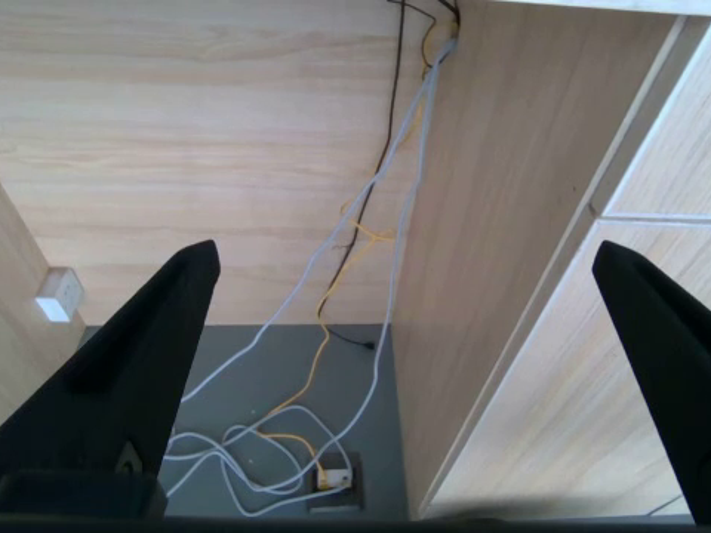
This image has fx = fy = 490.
depth of the spot at pixel (557,171)

About 0.373 meters from the camera.

How much distance separates the camera from the spot at pixel (585,290)?

0.371 meters from the camera.

How much distance lies between the spot at pixel (557,171) and the spot at pixel (496,295), point to point?

I'd say 0.155 meters.

